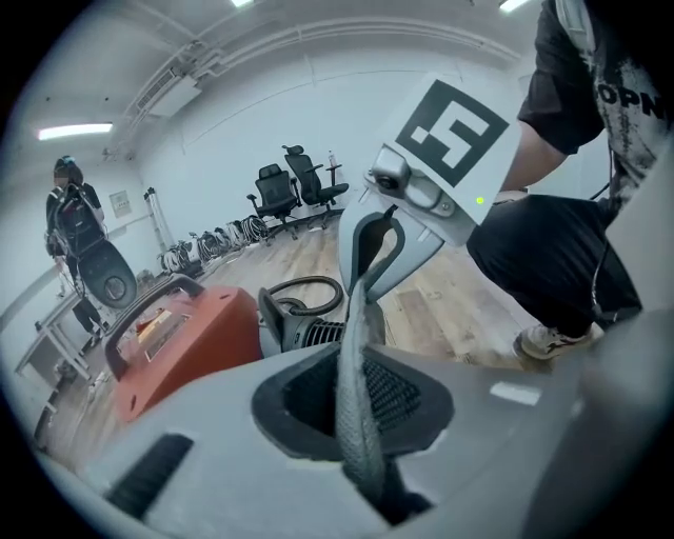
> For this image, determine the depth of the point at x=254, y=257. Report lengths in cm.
roughly 170.1 centimetres
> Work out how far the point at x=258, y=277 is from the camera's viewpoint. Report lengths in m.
roughly 1.216 metres
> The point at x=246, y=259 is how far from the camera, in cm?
roughly 171.3 centimetres
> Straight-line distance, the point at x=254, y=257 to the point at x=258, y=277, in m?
roughly 0.623 metres
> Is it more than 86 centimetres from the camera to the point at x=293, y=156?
yes
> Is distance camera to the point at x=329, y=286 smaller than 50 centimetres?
no
